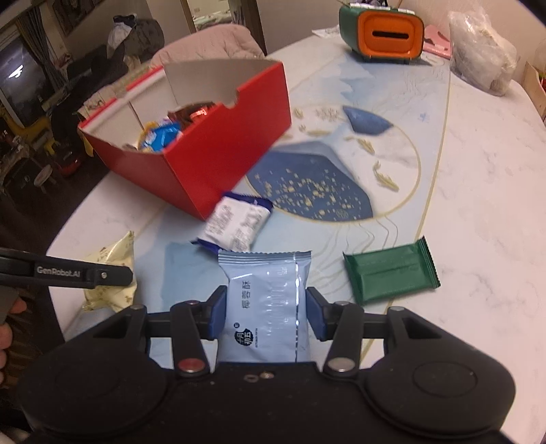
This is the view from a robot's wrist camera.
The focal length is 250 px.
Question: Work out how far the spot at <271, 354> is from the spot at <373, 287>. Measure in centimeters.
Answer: 11.8 cm.

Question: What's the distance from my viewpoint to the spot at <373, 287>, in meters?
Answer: 0.199 m.

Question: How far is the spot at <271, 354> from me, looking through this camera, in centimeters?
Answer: 12.2 cm.

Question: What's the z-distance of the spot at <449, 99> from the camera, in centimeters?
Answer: 36.3 cm.

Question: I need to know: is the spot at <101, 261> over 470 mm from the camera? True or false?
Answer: False.

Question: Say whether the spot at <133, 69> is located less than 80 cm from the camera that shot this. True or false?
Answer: False.

